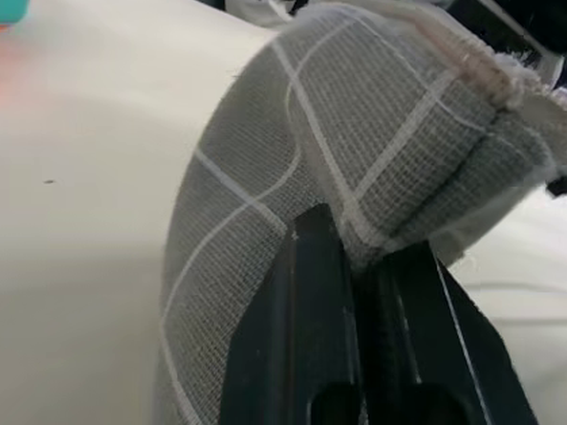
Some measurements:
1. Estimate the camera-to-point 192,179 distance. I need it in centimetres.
~13.6 cm
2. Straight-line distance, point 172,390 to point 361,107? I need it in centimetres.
~6.1 cm
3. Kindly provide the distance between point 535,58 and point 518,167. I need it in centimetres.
~10.9 cm
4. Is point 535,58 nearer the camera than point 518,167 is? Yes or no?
no
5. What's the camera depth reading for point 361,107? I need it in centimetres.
~8.3 cm
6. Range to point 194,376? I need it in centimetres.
~9.5 cm
